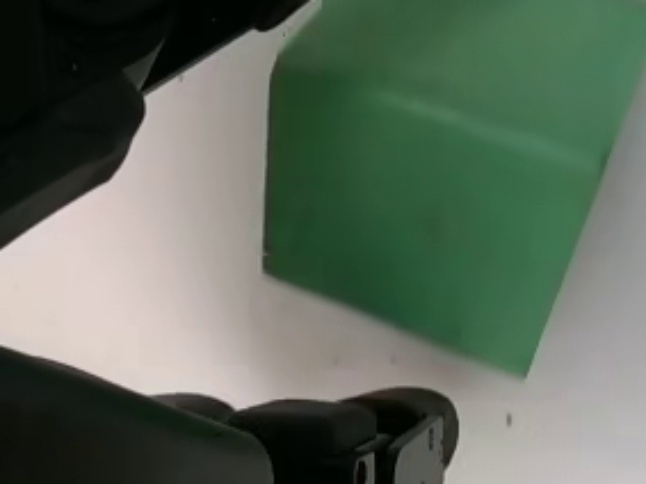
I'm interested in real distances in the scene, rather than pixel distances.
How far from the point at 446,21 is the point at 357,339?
0.117 meters

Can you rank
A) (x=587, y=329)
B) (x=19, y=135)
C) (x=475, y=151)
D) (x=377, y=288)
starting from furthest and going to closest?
(x=587, y=329), (x=377, y=288), (x=475, y=151), (x=19, y=135)

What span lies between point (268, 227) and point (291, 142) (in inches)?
0.75

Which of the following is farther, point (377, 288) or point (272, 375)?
point (272, 375)

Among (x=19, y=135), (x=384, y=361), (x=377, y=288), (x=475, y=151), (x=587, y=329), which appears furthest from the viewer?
(x=384, y=361)

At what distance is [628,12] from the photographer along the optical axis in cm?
15.3

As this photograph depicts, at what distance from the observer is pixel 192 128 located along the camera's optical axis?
22.9 centimetres

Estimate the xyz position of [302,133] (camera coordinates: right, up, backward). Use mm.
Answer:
(-4, 17, -141)

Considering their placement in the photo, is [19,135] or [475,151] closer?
[19,135]

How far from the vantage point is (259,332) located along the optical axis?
10.48 inches

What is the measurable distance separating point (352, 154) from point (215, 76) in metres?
0.086

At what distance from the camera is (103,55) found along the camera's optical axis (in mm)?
85

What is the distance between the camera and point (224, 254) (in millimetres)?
254

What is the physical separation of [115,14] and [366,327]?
0.545 feet

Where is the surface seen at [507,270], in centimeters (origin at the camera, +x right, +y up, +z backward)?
(2.7, -0.4, -13.9)

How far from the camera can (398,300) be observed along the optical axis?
15.2 centimetres

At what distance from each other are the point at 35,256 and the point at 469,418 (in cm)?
15.8

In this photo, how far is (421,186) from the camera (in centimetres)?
13.7

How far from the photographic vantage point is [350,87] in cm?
13.3

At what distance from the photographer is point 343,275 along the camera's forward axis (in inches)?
6.07

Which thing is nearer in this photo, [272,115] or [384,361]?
[272,115]

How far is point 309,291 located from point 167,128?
0.092 m

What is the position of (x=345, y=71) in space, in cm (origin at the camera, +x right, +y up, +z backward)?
(0.3, 2.5, -13.3)
